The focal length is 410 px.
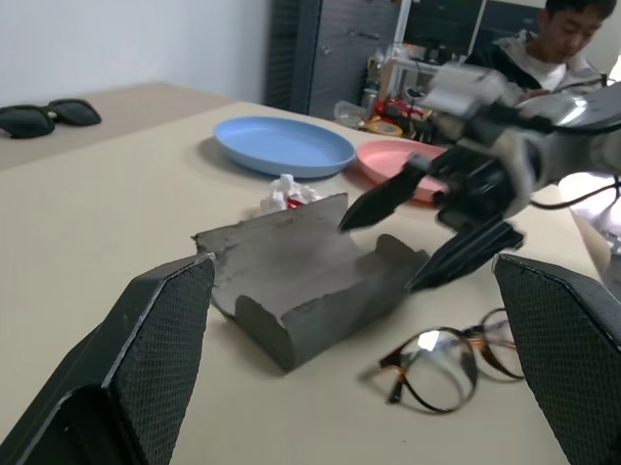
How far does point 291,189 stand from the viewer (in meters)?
0.380

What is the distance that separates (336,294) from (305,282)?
70 millimetres

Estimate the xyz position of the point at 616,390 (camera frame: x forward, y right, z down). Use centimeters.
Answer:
(6.0, 4.7, 2.4)

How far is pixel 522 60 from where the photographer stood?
47.01 inches

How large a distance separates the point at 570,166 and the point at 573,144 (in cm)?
1.7

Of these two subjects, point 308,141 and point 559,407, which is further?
point 308,141

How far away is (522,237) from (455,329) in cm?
7.6

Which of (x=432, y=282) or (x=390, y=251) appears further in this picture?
(x=390, y=251)

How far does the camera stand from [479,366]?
0.259m

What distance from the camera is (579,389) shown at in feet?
0.225

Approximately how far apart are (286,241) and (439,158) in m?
0.133

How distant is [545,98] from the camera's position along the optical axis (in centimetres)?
29.9

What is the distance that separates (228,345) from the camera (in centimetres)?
24.7

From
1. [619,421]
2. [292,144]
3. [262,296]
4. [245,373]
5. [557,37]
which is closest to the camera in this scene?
[619,421]

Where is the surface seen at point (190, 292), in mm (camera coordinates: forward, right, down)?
(87, -26, 13)

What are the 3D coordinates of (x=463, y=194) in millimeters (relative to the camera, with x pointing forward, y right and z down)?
(266, 102, -25)

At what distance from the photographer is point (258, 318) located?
9.60 inches

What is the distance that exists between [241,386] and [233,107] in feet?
2.103

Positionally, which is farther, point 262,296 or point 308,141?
point 308,141

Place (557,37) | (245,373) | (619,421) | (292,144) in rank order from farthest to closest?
1. (557,37)
2. (292,144)
3. (245,373)
4. (619,421)

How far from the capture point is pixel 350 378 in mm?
238

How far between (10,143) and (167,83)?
0.448 meters

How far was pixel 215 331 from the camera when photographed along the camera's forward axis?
0.840 feet
